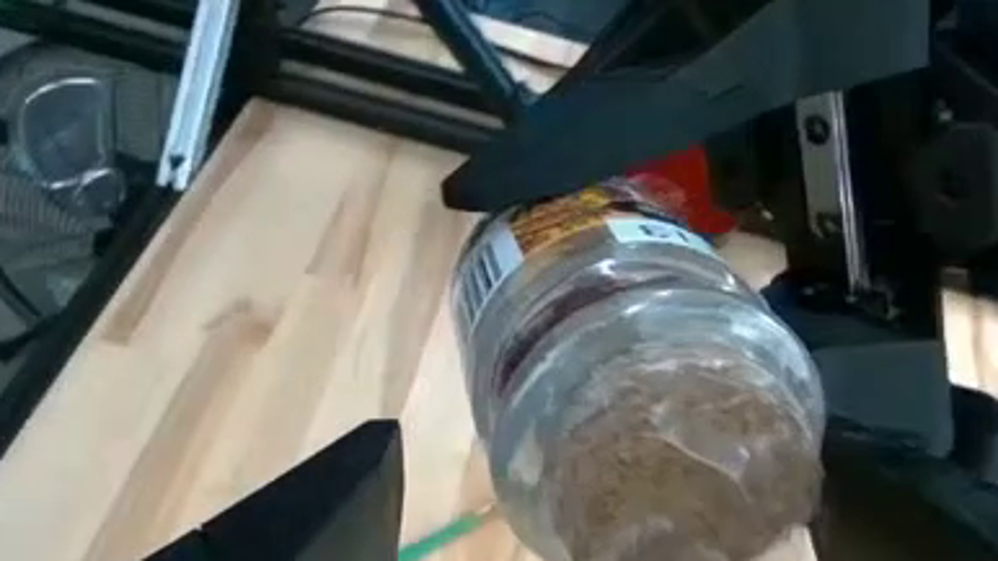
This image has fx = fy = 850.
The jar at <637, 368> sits 4 inches from the camera.
